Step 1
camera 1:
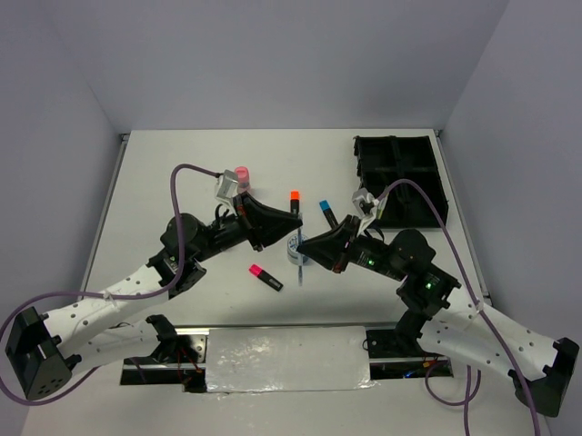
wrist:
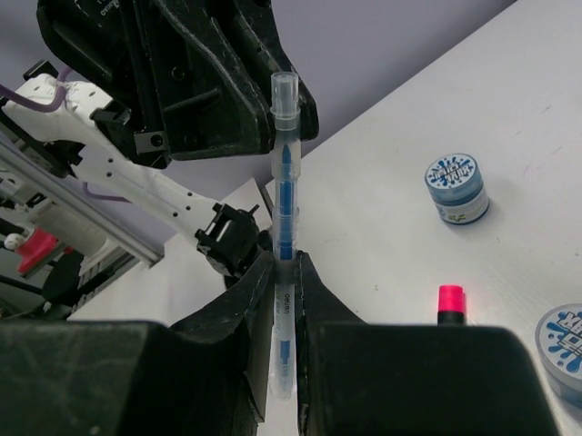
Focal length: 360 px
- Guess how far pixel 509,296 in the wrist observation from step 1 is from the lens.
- Pixel 509,296 in the wrist observation from step 1 sits about 37.9 cm away.
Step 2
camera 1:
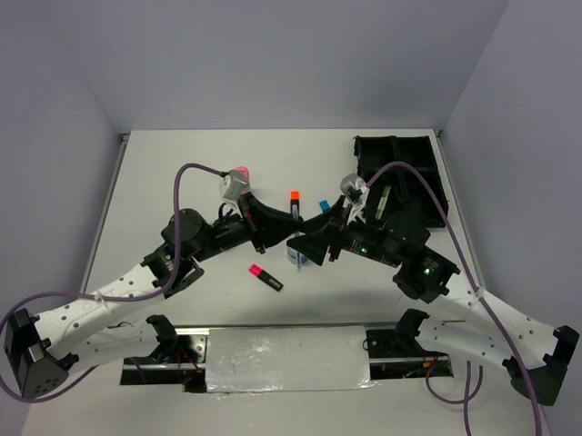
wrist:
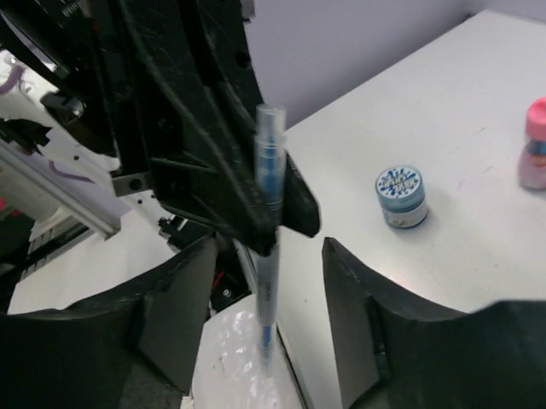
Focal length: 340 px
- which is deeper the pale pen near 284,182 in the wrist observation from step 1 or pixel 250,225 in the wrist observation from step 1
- Pixel 250,225 in the wrist observation from step 1 is farther.
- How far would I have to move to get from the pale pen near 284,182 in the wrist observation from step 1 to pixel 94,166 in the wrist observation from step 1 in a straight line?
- I'd say 43.5 cm.
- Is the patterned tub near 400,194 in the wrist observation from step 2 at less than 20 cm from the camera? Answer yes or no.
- no
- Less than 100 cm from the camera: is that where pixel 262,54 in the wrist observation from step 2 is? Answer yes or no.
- yes
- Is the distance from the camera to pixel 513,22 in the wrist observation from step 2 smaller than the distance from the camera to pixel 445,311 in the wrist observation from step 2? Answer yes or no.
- no
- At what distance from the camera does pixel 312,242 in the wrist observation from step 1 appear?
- Depth: 59.6 cm.
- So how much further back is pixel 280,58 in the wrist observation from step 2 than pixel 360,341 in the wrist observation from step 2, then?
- by 63.9 cm
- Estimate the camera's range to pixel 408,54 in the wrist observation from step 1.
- I'd estimate 77.2 cm.
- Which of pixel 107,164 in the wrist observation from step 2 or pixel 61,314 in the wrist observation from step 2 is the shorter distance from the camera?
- The closer one is pixel 61,314 in the wrist observation from step 2.
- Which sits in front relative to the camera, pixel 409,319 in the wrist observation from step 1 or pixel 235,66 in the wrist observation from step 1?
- Pixel 235,66 in the wrist observation from step 1 is closer.
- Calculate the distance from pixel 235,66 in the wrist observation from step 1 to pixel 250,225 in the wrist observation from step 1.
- Roughly 40.2 cm in a straight line.
